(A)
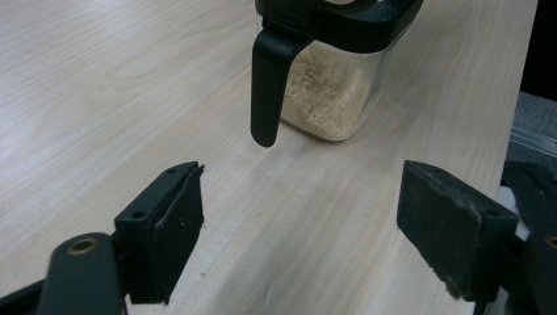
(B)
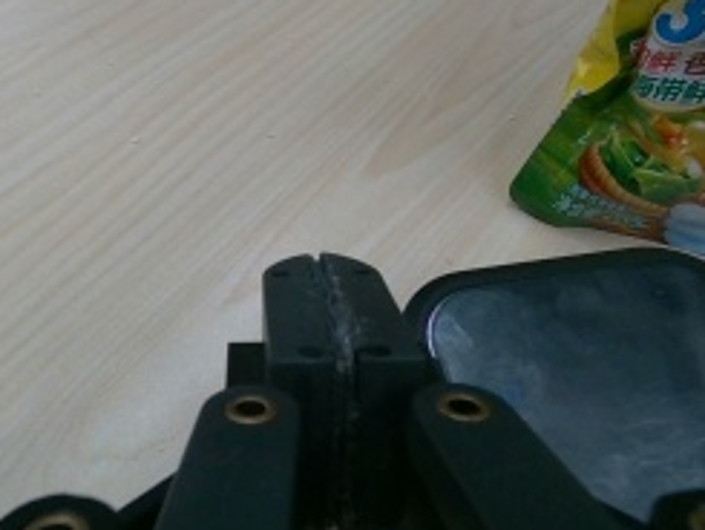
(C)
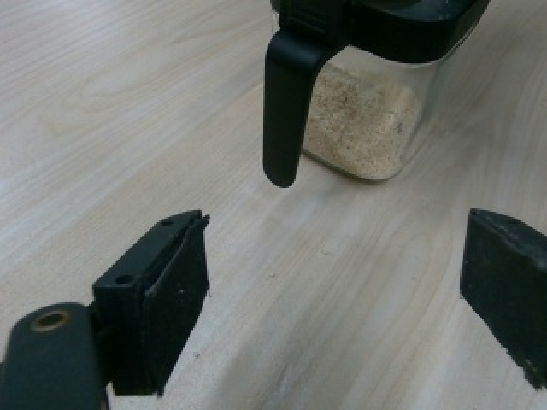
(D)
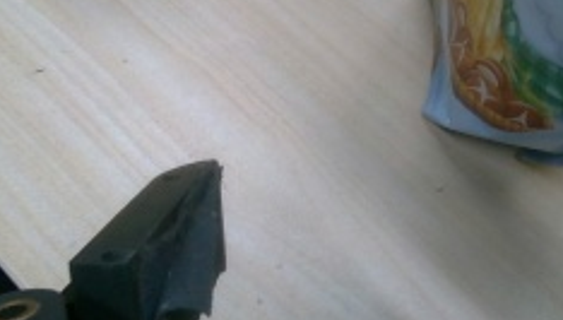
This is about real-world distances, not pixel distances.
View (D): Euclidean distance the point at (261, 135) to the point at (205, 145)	1.7 centimeters
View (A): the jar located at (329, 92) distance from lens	15.7 centimeters
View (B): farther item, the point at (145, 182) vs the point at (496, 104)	The point at (496, 104)
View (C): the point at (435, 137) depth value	19.8 centimeters
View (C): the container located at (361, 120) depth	15.6 centimeters
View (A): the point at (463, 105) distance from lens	21.1 centimeters
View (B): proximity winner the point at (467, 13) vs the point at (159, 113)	The point at (159, 113)
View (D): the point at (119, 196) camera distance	14.8 centimeters
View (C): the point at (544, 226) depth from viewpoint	16.2 centimeters
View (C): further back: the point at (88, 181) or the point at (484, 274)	The point at (88, 181)
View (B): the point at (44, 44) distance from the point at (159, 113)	7.8 centimeters
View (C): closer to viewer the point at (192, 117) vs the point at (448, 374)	The point at (448, 374)
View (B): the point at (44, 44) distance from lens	28.7 centimeters
